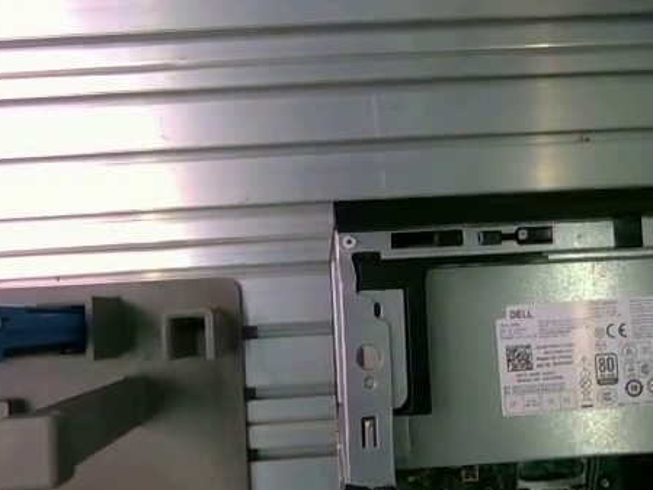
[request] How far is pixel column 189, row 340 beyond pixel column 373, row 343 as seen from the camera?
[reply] 5.9 in
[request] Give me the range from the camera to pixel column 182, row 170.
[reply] 15.2 in
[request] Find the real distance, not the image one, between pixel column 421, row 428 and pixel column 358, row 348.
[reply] 1.7 in
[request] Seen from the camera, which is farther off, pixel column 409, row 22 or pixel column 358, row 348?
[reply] pixel column 409, row 22
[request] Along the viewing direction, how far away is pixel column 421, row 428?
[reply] 8.4 in
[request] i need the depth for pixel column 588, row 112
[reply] 15.4 in
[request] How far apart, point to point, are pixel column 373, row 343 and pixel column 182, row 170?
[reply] 9.1 in
